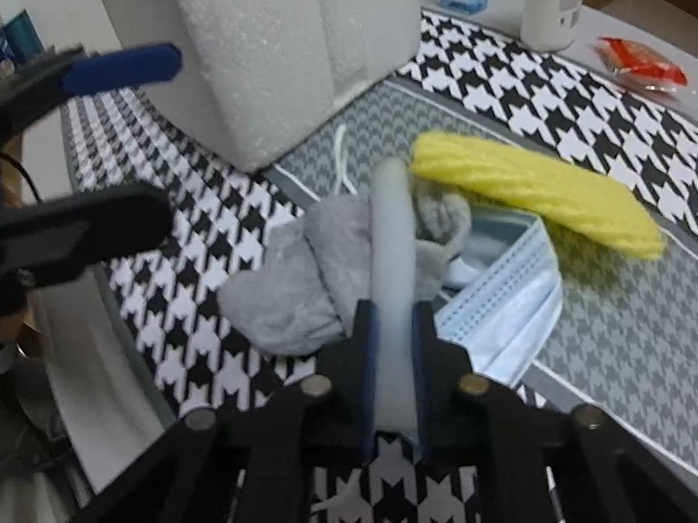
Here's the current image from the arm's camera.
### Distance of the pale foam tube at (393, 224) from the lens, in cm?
Roughly 13.9 cm.

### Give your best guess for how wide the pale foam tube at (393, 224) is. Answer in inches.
Roughly 0.5 in.

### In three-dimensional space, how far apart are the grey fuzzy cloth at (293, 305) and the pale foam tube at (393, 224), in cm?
Roughly 5.2 cm.

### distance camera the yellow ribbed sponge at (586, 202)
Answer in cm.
Roughly 14.2 cm.

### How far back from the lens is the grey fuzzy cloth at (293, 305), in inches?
Roughly 5.7 in.

